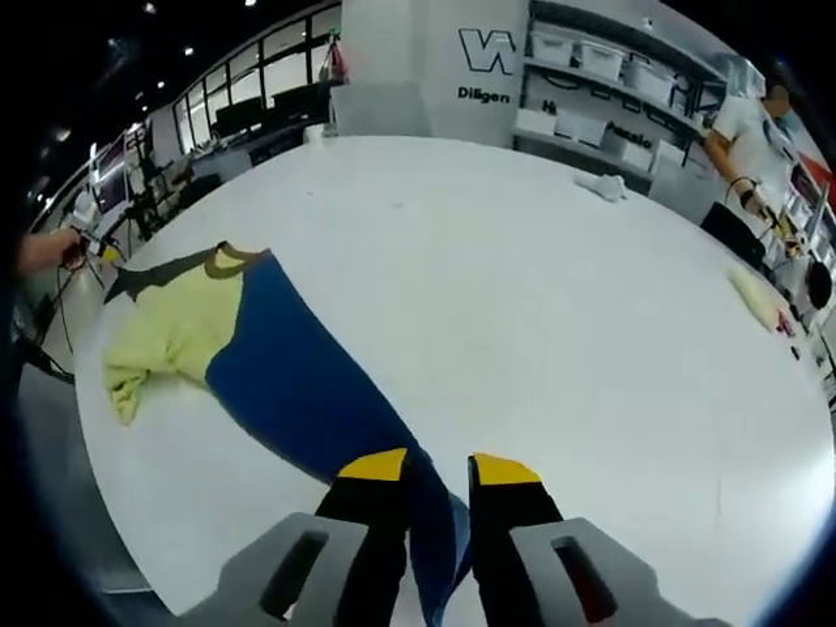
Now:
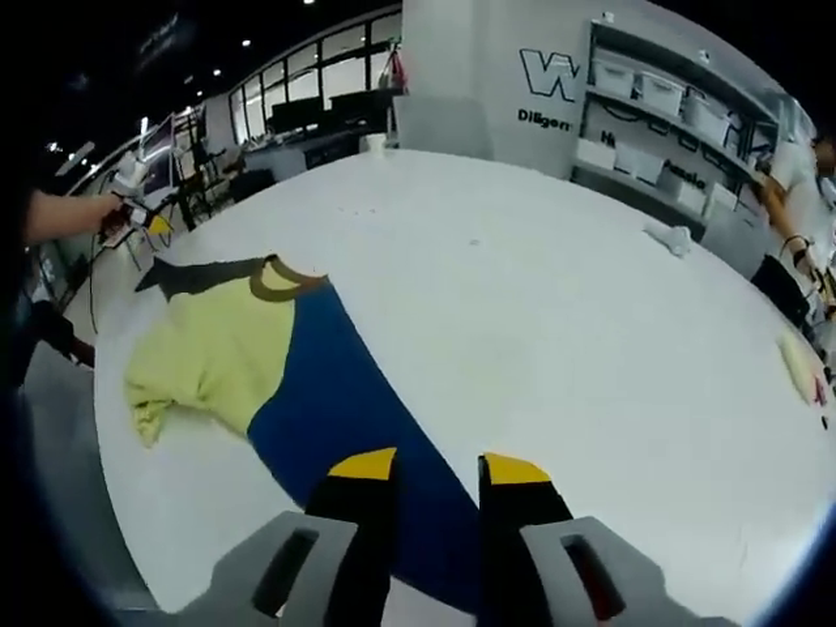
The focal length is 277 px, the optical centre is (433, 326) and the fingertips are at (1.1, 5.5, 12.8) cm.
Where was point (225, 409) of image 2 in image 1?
[189, 367]
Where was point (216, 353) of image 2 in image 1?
[178, 325]
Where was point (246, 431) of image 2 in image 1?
[204, 378]
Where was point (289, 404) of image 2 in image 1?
[243, 356]
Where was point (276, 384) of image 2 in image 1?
[229, 337]
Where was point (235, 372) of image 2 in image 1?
[195, 336]
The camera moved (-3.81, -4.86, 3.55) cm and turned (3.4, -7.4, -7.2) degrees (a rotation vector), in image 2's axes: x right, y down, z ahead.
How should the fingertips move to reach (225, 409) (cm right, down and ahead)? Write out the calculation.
Same point in image 1: (189, 367)
Lens distortion: too large to triangulate
Depth ≈ 18.6 cm
Right of the camera ≈ -18.5 cm
Down from the camera ≈ 7.4 cm
Offset = (right, down, depth) - fingertips = (-18.5, 7.4, 18.6) - (1.1, 5.5, 12.8) = (-19.6, 1.9, 5.8) cm
Would the fingertips close on that exact spot? no
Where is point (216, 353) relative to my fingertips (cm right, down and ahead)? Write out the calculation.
Same point in image 1: (178, 325)
Lens distortion: too large to triangulate
Depth ≈ 22.7 cm
Right of the camera ≈ -23.2 cm
Down from the camera ≈ 2.9 cm
Offset = (right, down, depth) - fingertips = (-23.2, 2.9, 22.7) - (1.1, 5.5, 12.8) = (-24.3, -2.6, 9.9) cm
Would the fingertips close on that exact spot? no
